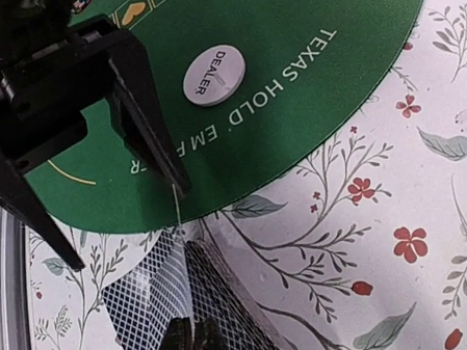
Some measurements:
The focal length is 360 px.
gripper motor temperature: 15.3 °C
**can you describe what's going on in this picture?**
a dark gripper reaches in from the left over a green poker mat with a dealer button on it. the mat lies on a pale cloth printed with red flowers and grey-green leaves. near the bottom there's a dark item with a grid pattern, partly behind a thin, see-through strip by the gripper.

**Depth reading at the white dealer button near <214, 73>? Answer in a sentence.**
The white dealer button near <214, 73> is at a depth of 23.4 cm.

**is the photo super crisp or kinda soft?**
it's a bit soft and grainy, but the big printed letters are still readable.

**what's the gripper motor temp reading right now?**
15.3 °c

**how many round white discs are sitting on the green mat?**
there's just one round white disc on the mat.

